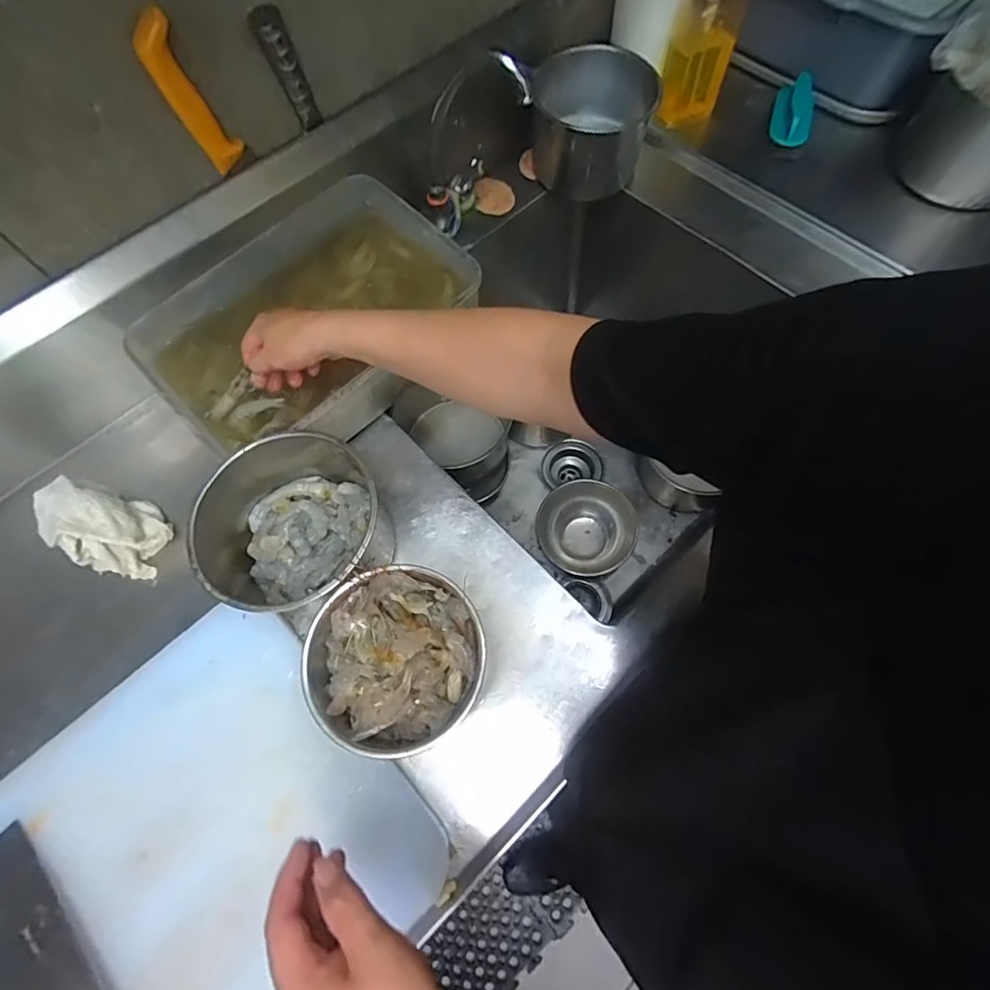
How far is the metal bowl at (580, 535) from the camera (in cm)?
89.9
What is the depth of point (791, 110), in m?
0.722
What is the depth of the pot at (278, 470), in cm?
52.3
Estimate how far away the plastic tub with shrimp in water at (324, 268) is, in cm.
61.2
